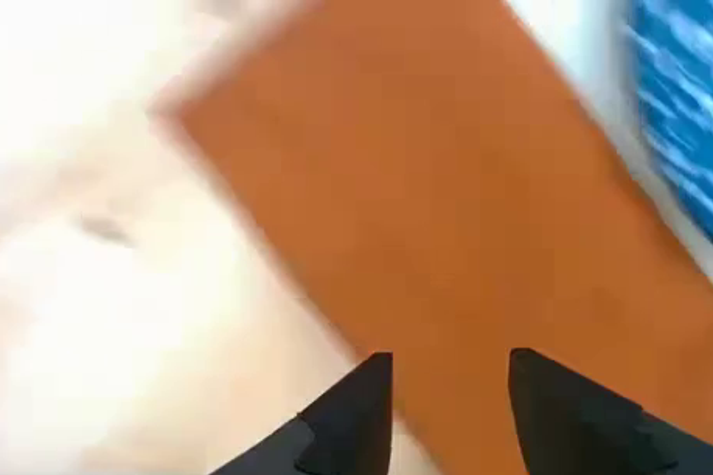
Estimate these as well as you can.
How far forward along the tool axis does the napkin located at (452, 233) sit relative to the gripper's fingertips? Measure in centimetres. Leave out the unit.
8.2
